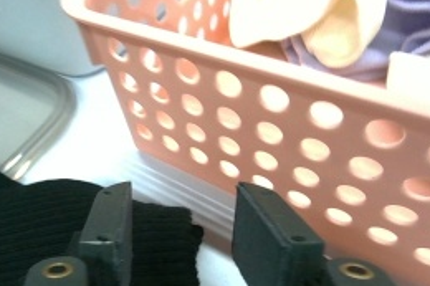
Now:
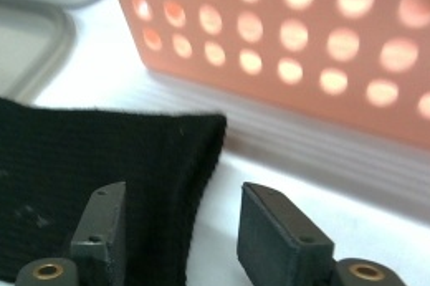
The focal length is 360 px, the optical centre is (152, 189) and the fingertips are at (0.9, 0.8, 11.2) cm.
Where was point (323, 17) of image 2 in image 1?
[296, 124]
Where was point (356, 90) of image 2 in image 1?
[327, 189]
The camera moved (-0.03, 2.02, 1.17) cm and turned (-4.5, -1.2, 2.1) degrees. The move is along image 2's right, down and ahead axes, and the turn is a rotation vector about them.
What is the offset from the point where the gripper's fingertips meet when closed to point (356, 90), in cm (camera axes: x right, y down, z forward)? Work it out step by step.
In image 1: (327, 189)
Lens distortion: small
Without the rotation = (327, 189) rotated by (4.5, 1.2, -2.1) degrees = (336, 154)
Disparity in y = 154 − 90 = 64 px
Pixels from centre = 154 − 189 = -35 px
Depth = (focal length × move down − pixels from centre × move ahead) ÷ disparity = (360 × 2.02 − (-35) × 1.17) ÷ 64 = (727.2 − (-40.95)) ÷ 64 = 768.15 ÷ 64 = 12.0 cm
Right of the camera = (x − centre x) × depth ÷ focal length = (356 − 152) × 12.0 ÷ 360 = 6.8 cm
Down from the camera = (y − centre y) × depth ÷ focal length = (90 − 189) × 12.0 ÷ 360 = -3.3 cm
Offset = (right, down, depth) − fingertips = (6.8, -3.3, 12.0) − (0.9, 0.8, 11.2) = (5.9, -4.1, 0.8) cm
If I closed now, would that point be between the fingertips? no
